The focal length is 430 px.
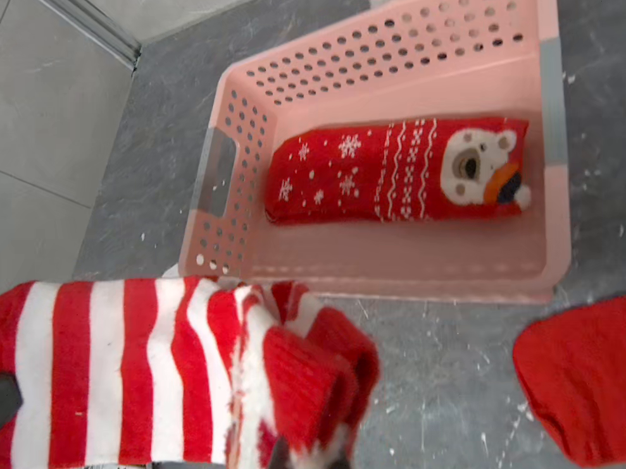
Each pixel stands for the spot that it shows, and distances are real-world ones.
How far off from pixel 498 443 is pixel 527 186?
0.531 ft

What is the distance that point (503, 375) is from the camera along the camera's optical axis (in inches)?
11.47

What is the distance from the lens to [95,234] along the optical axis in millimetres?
626

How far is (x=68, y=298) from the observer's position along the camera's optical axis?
0.656 feet

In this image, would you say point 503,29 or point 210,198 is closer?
point 503,29

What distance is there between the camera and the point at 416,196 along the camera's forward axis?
33.4 cm

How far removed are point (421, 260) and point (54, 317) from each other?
25.0 cm

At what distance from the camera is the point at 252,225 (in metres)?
0.430

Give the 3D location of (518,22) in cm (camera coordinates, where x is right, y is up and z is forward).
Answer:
(15.5, 15.0, 31.3)

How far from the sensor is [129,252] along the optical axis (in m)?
0.566

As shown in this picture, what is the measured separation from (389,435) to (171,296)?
0.675 ft

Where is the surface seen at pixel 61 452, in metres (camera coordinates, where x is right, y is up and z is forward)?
(-0.112, -0.090, 0.194)

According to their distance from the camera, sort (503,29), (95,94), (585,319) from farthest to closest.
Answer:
(95,94), (503,29), (585,319)

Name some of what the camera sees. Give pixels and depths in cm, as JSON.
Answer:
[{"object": "red sock", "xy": [586, 386], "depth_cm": 26.1}]

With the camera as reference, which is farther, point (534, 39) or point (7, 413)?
point (534, 39)

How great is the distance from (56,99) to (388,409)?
0.688 m

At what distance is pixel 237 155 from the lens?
0.422 metres

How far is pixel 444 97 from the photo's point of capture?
1.218 feet
